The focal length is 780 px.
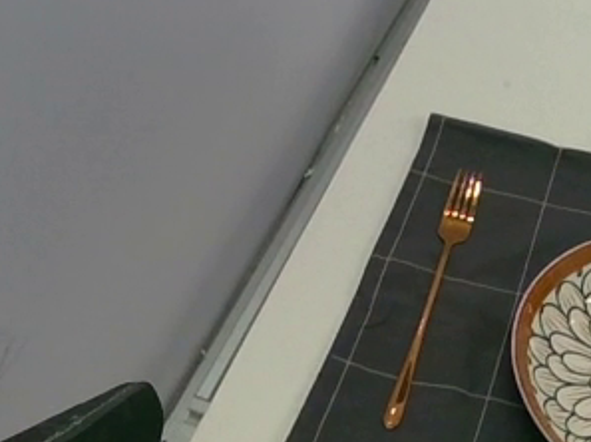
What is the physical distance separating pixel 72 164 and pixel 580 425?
0.324 meters

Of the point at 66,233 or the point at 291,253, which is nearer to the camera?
the point at 66,233

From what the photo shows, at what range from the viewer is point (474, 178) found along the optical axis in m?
0.602

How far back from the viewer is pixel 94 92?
39.1 cm

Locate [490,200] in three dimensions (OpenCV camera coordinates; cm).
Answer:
(15.0, -1.6, 59.0)

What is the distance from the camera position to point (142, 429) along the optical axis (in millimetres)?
141

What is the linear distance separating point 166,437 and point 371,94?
0.342 meters

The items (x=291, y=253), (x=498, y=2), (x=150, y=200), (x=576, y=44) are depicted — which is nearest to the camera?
(x=150, y=200)

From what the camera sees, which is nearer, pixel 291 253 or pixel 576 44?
pixel 291 253

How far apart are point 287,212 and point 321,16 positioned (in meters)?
0.156

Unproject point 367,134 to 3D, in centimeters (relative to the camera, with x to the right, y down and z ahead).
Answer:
(6.0, -7.0, 65.0)

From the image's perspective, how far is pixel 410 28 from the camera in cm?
73.9

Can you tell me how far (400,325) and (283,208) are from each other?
0.175 meters

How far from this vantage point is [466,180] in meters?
0.600

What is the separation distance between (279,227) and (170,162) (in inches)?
7.17

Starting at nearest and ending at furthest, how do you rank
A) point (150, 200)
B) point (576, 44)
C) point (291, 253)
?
point (150, 200), point (291, 253), point (576, 44)

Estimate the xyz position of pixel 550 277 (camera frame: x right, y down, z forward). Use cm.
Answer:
(17.1, 3.7, 50.5)

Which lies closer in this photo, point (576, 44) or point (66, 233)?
point (66, 233)

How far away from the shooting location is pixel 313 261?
22.48 inches

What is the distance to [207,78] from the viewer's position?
488 millimetres

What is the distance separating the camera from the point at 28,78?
34.8 centimetres

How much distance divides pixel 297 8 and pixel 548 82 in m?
0.237

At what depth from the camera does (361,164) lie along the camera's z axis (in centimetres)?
62.9
